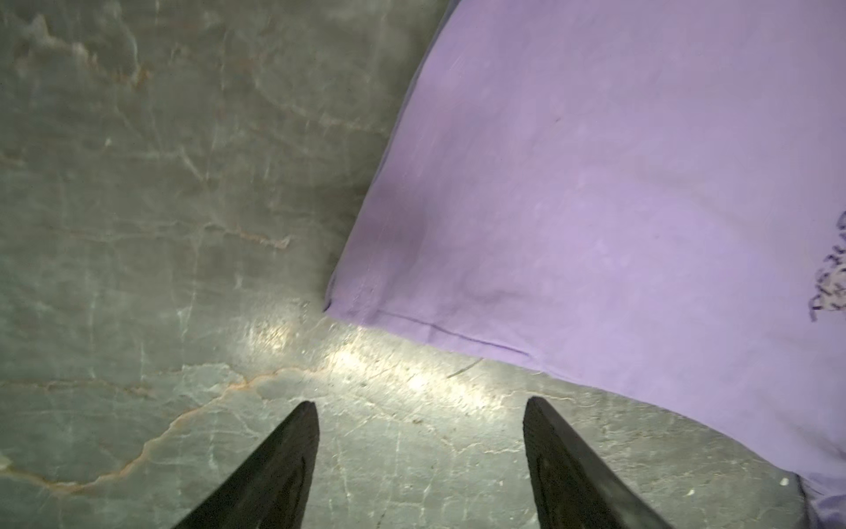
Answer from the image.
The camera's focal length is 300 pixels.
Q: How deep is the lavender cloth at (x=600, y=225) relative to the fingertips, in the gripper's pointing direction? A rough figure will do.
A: Approx. 9 centimeters
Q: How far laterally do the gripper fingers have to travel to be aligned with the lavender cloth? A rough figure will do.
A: Right: 10 centimeters
